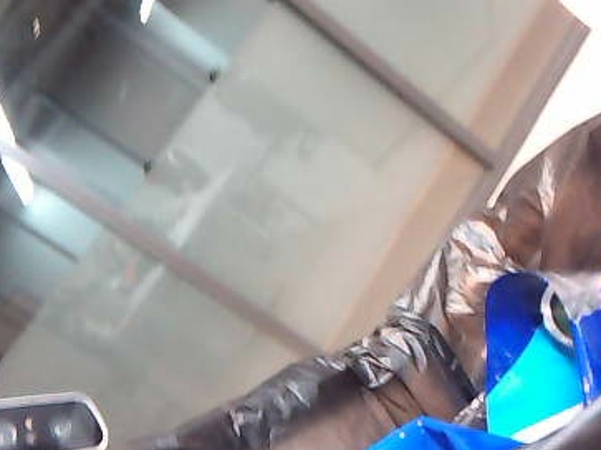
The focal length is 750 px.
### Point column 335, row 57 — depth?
about 2.88 metres

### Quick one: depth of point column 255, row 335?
about 2.73 metres

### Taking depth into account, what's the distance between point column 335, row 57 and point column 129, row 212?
about 0.96 metres

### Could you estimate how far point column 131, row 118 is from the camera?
about 2.91 metres

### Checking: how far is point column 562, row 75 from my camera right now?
about 3.06 metres

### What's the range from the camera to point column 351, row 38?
about 2.86 metres

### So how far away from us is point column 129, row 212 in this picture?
about 2.65 metres

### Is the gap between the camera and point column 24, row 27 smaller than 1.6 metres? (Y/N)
N

